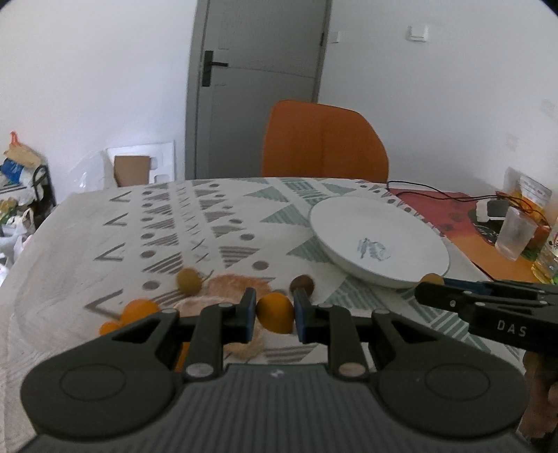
Prompt: depth of the spot at pixel (93,122)
Measure in cm. Roughly is fine.
Response: 119

Prompt: distance from camera to the spot at pixel (359,169) in cm? Roughly is fine.
Response: 85

Prompt: Estimate the camera's range to the spot at pixel (198,107). Measure in cm. Roughly is fine.
Response: 140

Prompt: distance camera the spot at pixel (188,135)
Measure in cm. Roughly is fine.
Response: 148

